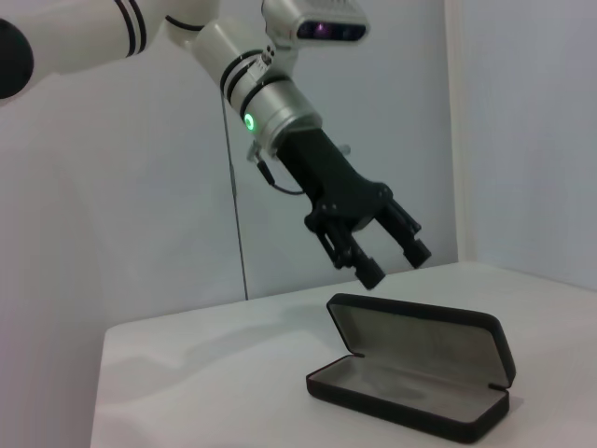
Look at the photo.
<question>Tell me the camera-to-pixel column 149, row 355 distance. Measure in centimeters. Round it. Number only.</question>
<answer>67</answer>
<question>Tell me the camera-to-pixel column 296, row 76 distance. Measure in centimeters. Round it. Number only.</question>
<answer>85</answer>
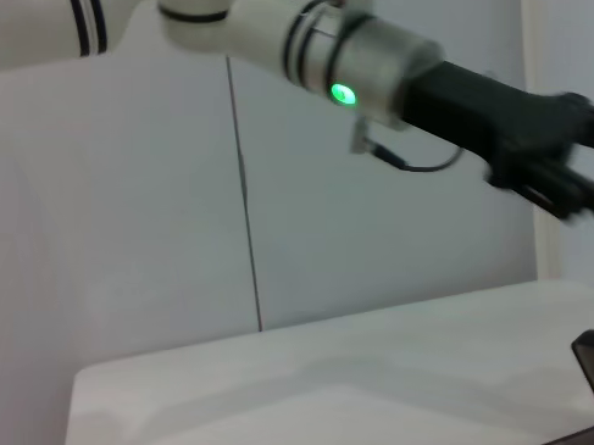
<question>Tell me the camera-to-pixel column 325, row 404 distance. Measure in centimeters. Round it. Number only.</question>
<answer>63</answer>
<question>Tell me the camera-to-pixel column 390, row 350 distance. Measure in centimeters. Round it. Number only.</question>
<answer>76</answer>
